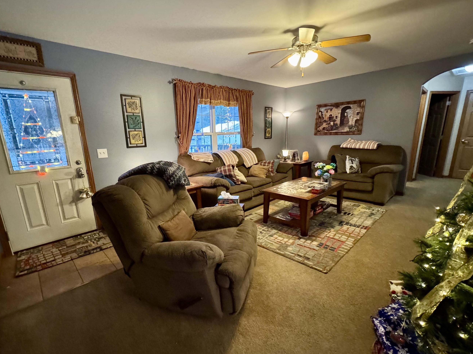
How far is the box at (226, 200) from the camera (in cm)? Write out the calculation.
Endpoints: (217, 200), (238, 200)
True size: about 24.1 cm
Size in pixels = 238 - 217 = 21 px
Focal length: about 230 px
Depth = focal length * true size / size in pixels = 230 * 24.1 / 21 = 264.0 cm
